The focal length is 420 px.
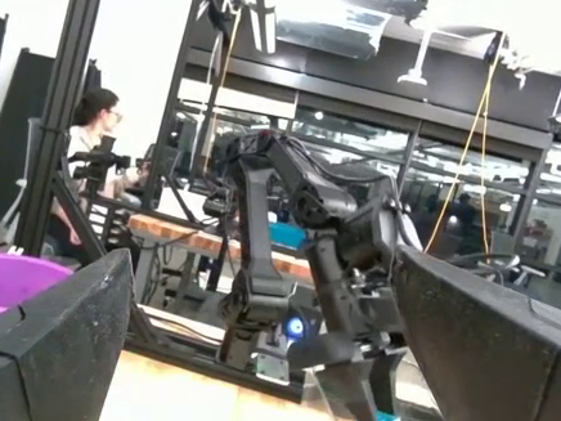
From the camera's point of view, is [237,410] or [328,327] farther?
[237,410]

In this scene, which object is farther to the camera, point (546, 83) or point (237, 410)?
point (546, 83)

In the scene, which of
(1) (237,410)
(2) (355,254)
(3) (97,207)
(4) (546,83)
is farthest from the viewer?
(4) (546,83)

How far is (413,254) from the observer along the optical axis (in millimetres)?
104

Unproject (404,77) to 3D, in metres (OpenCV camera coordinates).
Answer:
(1.231, -1.333, 4.315)

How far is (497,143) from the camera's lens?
443.1 cm

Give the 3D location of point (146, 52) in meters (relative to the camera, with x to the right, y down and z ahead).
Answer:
(-1.077, -1.269, 3.202)

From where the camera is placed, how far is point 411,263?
10.0 centimetres

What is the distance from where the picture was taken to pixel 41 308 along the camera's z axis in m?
0.068

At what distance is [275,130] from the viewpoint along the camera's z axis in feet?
2.221

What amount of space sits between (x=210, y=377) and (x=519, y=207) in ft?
15.095

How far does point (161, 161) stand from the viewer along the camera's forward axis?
6.027 ft

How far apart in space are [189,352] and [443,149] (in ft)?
13.996

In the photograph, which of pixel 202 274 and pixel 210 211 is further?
pixel 202 274

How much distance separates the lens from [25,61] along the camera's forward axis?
324.1cm

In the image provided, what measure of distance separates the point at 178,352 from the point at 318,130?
3975 mm

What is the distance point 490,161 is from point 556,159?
2.340 ft

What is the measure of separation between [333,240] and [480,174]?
4.430 metres

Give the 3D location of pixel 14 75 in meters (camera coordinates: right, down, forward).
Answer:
(-2.252, -1.147, 3.251)

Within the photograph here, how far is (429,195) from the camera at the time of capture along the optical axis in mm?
4444

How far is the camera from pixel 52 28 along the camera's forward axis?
3.435 m

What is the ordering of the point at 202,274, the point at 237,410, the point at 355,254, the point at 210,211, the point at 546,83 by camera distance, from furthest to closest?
the point at 546,83 → the point at 202,274 → the point at 210,211 → the point at 237,410 → the point at 355,254

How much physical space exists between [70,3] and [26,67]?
3362 millimetres
